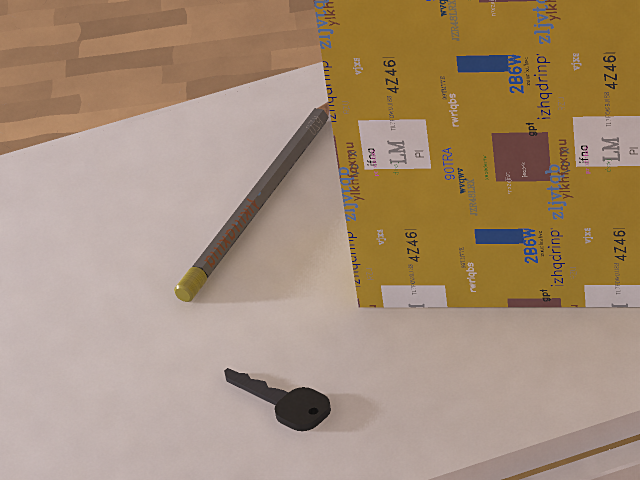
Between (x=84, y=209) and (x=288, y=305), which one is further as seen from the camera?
(x=84, y=209)

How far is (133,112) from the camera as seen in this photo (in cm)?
188.0

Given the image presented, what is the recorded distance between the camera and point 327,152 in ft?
3.433

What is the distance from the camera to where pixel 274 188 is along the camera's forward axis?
1.022m

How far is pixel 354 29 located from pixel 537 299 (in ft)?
0.476

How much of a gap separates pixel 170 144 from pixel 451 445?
0.816ft

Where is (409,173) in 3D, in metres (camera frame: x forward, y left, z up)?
(0.909, -0.035, 0.026)

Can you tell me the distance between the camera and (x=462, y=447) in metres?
0.884

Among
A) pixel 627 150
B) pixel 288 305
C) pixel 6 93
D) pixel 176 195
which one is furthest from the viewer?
pixel 6 93

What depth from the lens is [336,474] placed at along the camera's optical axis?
88.1 centimetres

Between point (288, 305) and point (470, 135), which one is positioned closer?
point (470, 135)

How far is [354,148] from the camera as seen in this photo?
0.905 m

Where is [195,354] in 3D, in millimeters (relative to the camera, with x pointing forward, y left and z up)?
(947, 51, -47)

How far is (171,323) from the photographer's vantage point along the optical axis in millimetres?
964

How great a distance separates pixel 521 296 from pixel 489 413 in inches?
2.50

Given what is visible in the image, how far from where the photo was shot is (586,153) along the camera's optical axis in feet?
2.922

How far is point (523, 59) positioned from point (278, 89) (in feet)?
0.797
